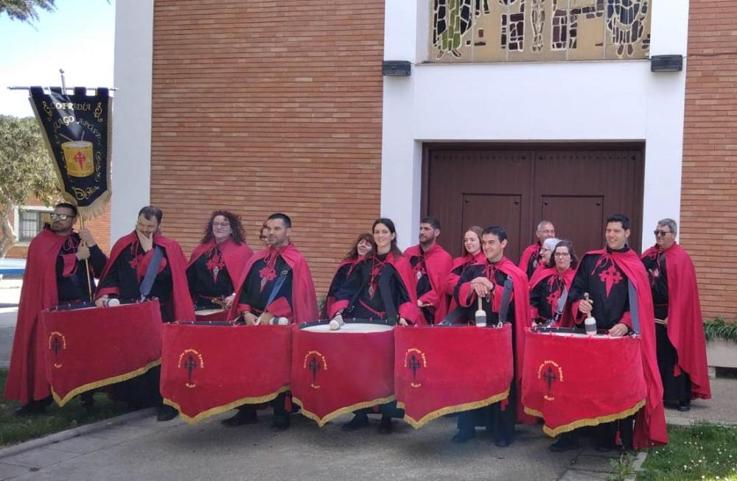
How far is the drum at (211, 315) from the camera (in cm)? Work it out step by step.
Opposite edges: (195, 314), (228, 314)
Actual span ≈ 32.4 cm
Span in pixels = 228 - 195 = 33 px
Focal length ≈ 850 px
Distance = focal length * actual span / span in pixels = 850 * 32.4 / 33 = 834.5 cm
